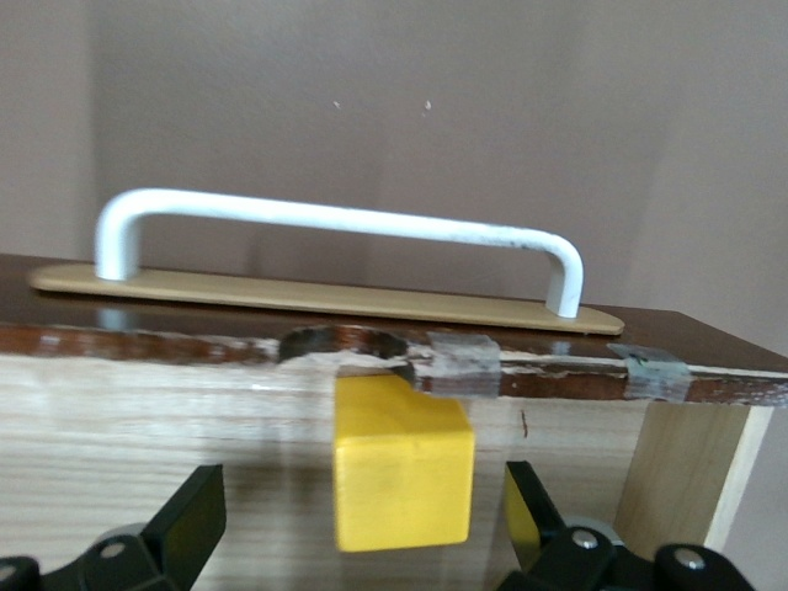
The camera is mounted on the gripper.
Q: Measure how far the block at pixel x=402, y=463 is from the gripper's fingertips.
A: 0.013 meters
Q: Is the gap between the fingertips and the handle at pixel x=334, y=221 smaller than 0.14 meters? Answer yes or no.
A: yes
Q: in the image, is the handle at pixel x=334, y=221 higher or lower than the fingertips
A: higher
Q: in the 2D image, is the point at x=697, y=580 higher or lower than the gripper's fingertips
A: lower
